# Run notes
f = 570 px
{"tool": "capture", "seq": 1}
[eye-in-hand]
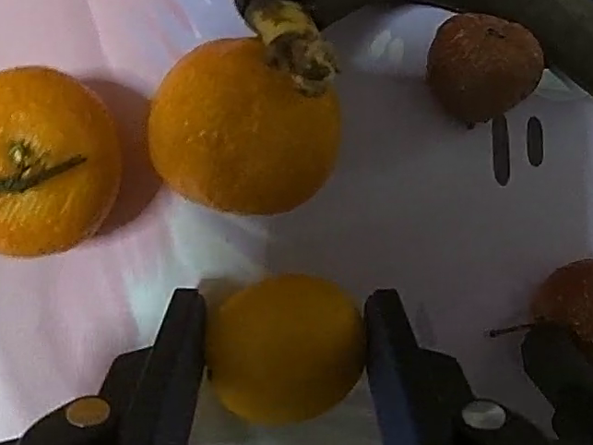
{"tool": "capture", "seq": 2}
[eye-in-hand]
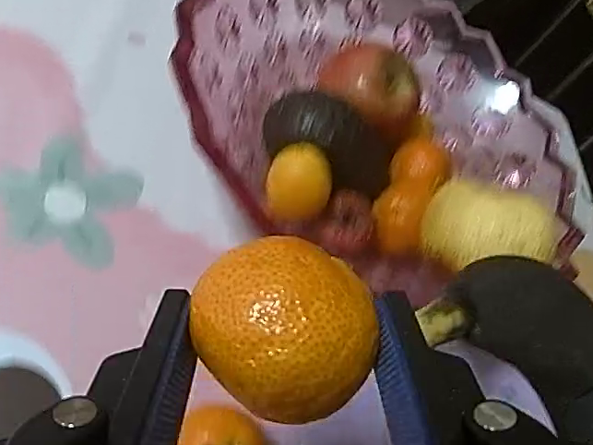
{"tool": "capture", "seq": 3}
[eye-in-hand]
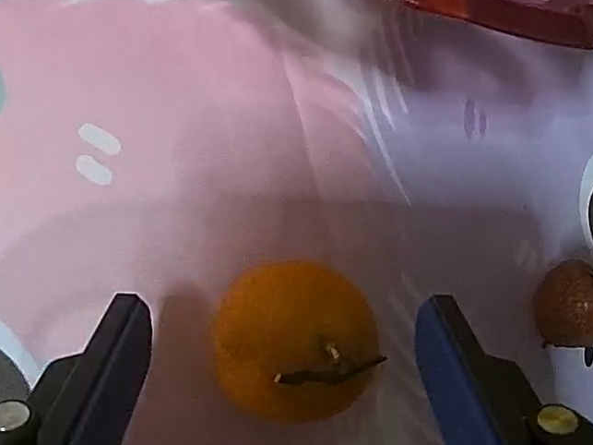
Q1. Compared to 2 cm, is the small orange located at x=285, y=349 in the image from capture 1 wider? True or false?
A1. True.

